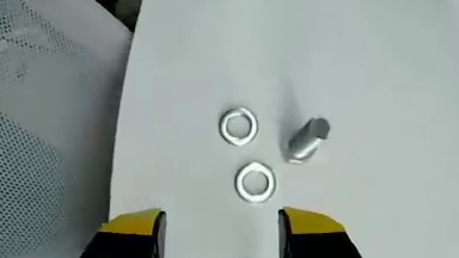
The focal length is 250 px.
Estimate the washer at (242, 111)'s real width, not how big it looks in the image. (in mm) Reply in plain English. To fit around the washer at (242, 111), the fingers should spread 35 mm.
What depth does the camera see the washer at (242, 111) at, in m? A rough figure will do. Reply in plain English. The washer at (242, 111) sits 0.24 m from the camera.
